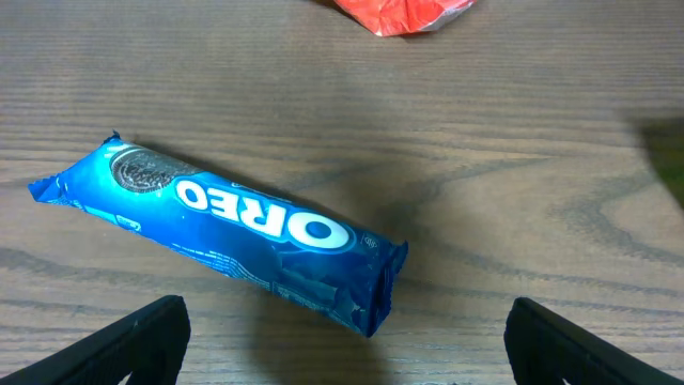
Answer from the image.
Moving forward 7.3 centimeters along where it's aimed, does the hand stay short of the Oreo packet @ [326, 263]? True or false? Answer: false
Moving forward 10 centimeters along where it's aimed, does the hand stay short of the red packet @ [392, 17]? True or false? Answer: true
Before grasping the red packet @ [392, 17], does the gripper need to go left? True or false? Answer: false
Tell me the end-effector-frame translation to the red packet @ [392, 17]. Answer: right: 3.4 centimeters, then up: 7.6 centimeters, then forward: 19.6 centimeters
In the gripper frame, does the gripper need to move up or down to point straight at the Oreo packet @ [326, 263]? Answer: down
